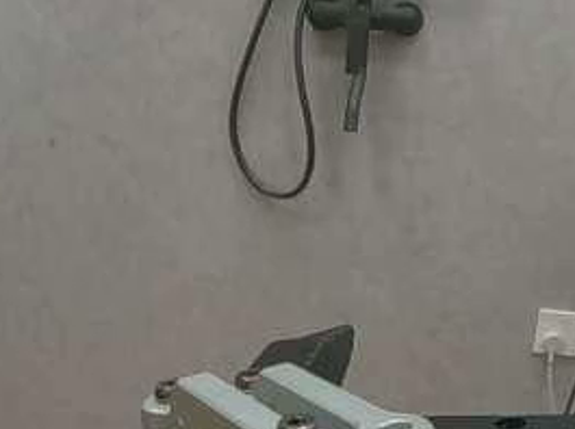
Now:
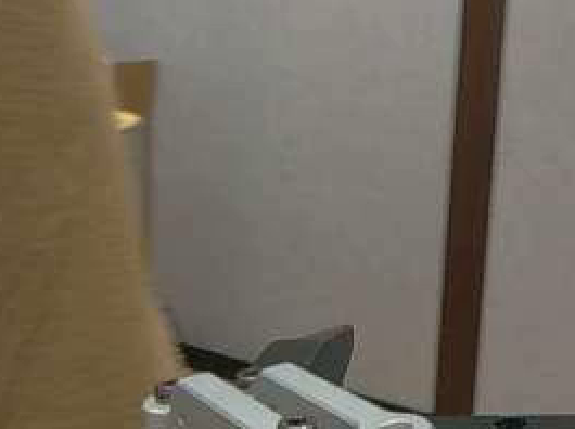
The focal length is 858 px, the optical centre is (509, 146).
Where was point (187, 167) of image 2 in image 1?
out of view
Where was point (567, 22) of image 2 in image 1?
out of view
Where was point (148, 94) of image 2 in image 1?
out of view
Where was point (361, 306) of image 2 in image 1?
out of view
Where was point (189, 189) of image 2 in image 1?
out of view
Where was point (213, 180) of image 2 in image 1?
out of view
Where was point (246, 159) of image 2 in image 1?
out of view
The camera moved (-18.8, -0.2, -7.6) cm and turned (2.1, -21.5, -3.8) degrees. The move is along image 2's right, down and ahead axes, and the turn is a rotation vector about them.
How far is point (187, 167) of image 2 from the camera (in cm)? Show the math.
In image 1: out of view, so can't triangulate
Depth ≈ 207.0 cm
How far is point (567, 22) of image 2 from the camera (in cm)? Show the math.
In image 1: out of view, so can't triangulate
Depth ≈ 165.9 cm
